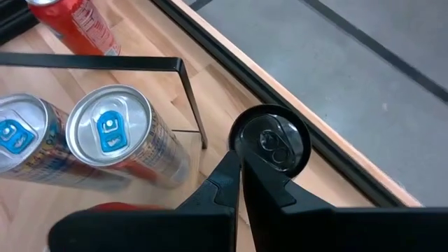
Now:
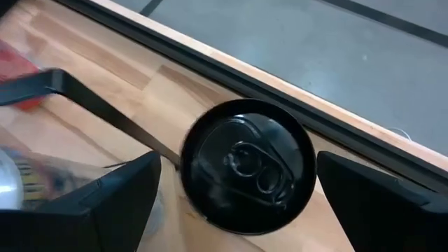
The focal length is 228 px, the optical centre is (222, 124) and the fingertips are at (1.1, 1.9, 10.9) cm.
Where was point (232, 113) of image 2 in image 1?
[267, 112]
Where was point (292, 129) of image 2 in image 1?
[302, 132]
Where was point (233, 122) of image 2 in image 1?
[267, 117]
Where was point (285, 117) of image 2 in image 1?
[300, 124]
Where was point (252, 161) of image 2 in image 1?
[273, 142]
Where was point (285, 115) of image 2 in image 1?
[300, 123]
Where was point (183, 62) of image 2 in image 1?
[228, 67]
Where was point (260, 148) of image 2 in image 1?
[280, 136]
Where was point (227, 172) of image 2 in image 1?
[257, 145]
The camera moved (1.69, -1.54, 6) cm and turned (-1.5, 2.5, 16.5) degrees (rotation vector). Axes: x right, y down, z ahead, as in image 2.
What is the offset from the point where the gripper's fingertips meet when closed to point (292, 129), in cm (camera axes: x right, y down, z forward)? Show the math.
Same point in image 1: (302, 132)
Lens distortion: small
Corrected for the turn = (302, 132) rotated by (1.5, -2.5, -16.5) degrees = (289, 105)
Parallax in y = 105 - 129 = -24 px
Pixels from centre = 105 - 124 = -19 px
Depth = (focal length * move down - pixels from centre * move ahead) / parallax = (228 * (-1.54) - (-19) * 6) / (-24) = (-351.12 - (-114)) / (-24) = -237.12 / (-24) = 9.9 cm
Right of the camera = (x - centre x) * depth / focal length = (292 - 222) * 9.9 / 228 = 3.0 cm
Down from the camera = (y - centre y) * depth / focal length = (129 - 124) * 9.9 / 228 = 0.2 cm
Offset = (right, down, depth) - fingertips = (3.0, 0.2, 9.9) - (1.1, 1.9, 10.9) = (1.9, -1.7, -1.0) cm
Between the fingers? no
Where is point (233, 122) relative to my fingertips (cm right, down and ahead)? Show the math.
Same point in image 1: (267, 117)
Lens distortion: small
Corrected for the turn = (267, 117) rotated by (1.5, -2.5, -16.5) degrees = (252, 100)
Parallax in y = 100 - 122 = -22 px
Pixels from centre = 100 - 124 = -24 px
Depth = (focal length * move down - pixels from centre * move ahead) / parallax = (228 * (-1.54) - (-24) * 6) / (-22) = (-351.12 - (-144)) / (-22) = -207.12 / (-22) = 9.4 cm
Right of the camera = (x - centre x) * depth / focal length = (233 - 222) * 9.4 / 228 = 0.5 cm
Down from the camera = (y - centre y) * depth / focal length = (122 - 124) * 9.4 / 228 = -0.1 cm
Offset = (right, down, depth) - fingertips = (0.5, -0.1, 9.4) - (1.1, 1.9, 10.9) = (-0.6, -2.0, -1.5) cm
Between the fingers? no
